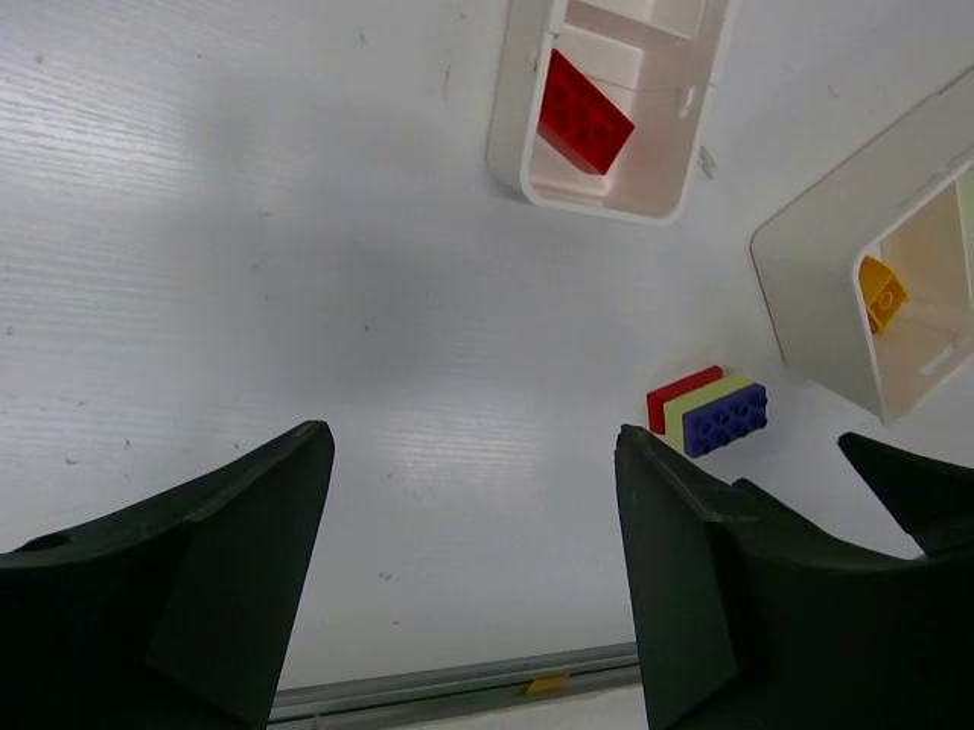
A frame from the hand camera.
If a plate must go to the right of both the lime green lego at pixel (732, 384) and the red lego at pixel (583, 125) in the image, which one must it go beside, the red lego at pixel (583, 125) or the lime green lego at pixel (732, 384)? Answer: The lime green lego
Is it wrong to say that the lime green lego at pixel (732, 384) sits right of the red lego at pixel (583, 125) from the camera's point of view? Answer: No
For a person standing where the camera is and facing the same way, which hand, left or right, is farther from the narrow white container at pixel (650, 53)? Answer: Left
